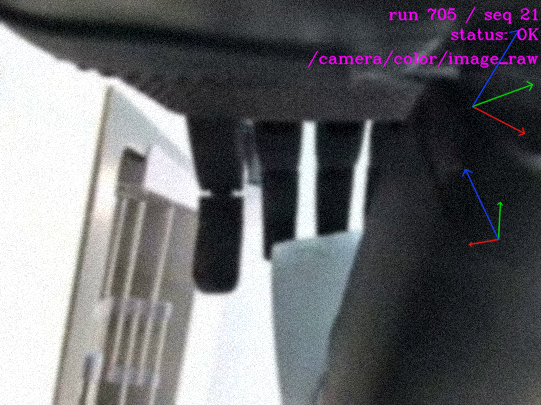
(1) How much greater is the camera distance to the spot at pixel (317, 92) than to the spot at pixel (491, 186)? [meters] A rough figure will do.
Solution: 0.03 metres
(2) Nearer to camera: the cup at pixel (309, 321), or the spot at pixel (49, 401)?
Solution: the cup at pixel (309, 321)
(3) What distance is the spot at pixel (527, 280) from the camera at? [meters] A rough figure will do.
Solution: 0.04 metres
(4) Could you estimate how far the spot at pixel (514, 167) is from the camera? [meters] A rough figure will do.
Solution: 0.04 metres
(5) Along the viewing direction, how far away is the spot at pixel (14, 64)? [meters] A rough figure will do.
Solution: 0.13 metres
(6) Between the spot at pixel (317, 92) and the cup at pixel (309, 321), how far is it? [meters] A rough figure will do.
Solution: 0.08 metres
